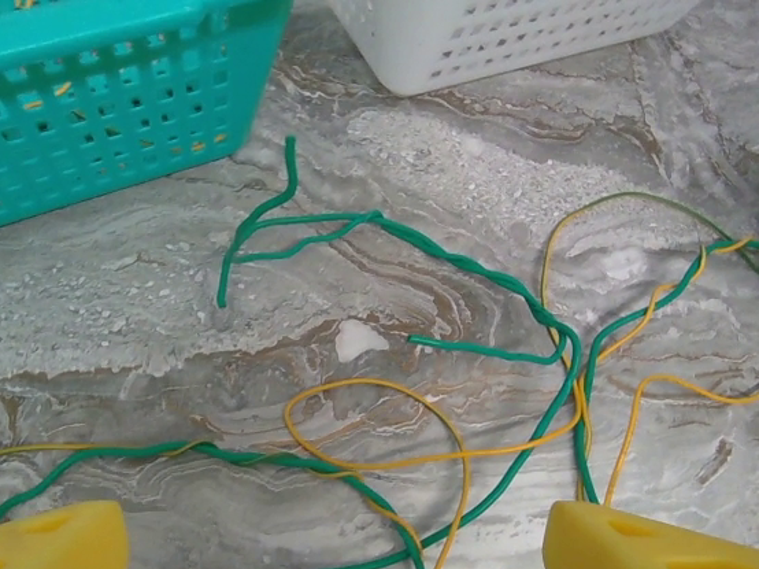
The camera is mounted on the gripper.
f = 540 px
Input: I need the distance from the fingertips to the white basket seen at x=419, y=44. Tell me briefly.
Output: 22.1 centimetres in a straight line.
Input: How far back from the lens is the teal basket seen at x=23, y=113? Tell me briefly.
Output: About 16.8 centimetres.
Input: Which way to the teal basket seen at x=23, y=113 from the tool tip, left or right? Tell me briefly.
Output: Pretty sure it's left.
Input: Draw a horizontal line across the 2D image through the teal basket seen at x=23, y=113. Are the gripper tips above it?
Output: No.
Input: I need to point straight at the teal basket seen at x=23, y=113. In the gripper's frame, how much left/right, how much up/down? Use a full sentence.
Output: Move the gripper 9.8 centimetres to the left and 6.1 centimetres up.
